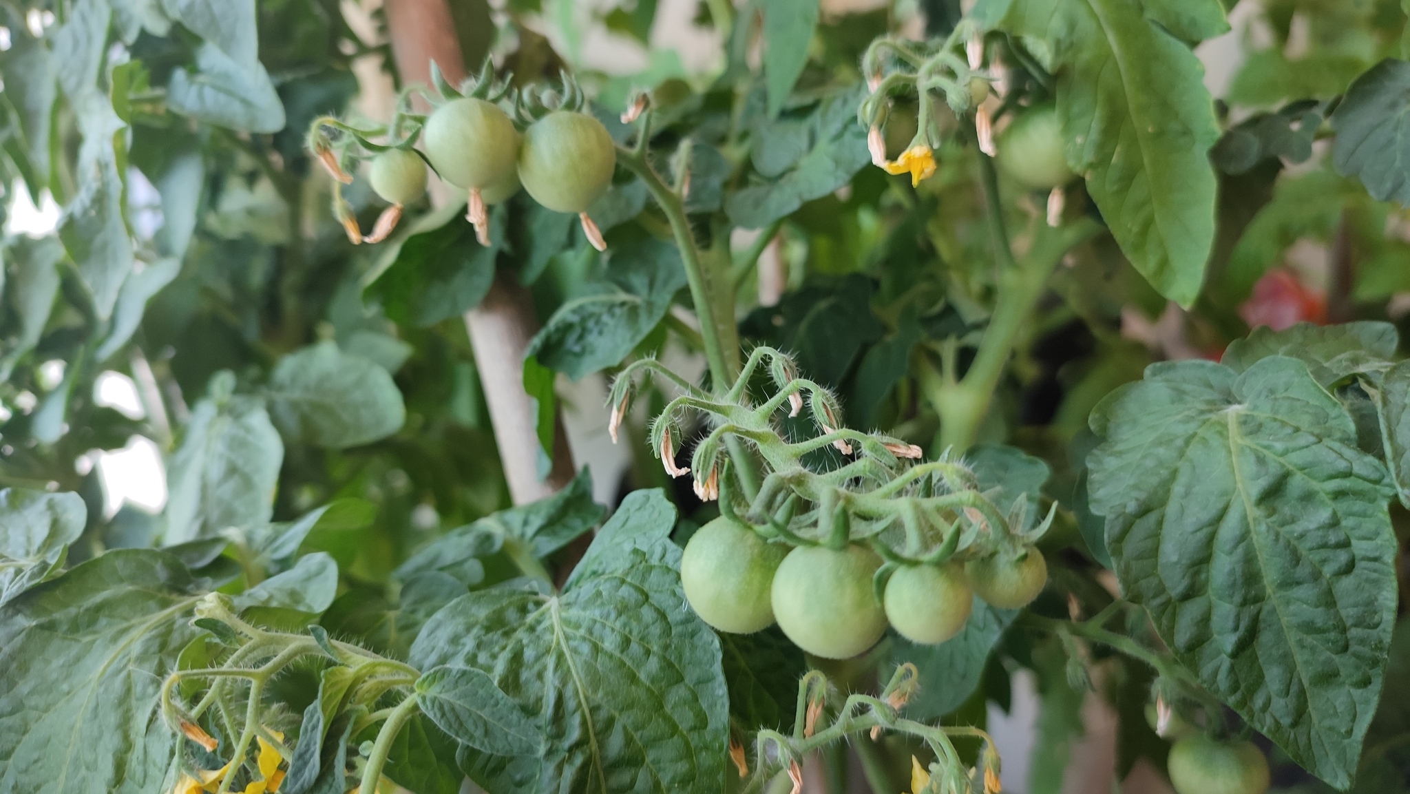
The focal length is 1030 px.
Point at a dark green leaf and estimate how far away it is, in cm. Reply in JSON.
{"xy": [1320, 348], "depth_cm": 23.8}
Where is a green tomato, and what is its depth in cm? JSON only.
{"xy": [730, 576], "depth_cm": 17.8}
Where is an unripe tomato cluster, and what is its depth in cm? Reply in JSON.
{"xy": [842, 590], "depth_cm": 16.7}
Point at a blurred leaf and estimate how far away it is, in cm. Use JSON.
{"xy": [612, 310], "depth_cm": 28.3}
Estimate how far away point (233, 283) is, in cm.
39.3
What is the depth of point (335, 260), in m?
0.403
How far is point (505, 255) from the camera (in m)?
0.307
